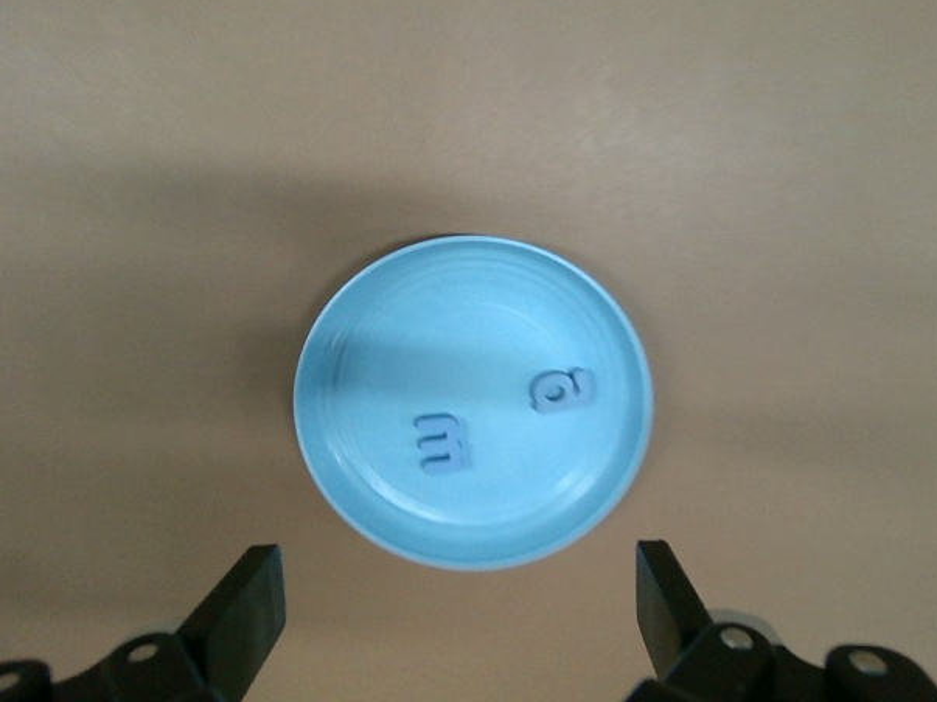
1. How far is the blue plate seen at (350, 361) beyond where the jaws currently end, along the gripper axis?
17.7 centimeters
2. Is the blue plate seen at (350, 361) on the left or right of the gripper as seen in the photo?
left
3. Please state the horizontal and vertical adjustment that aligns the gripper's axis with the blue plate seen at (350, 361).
left: 7.2 centimeters / up: 2.3 centimeters
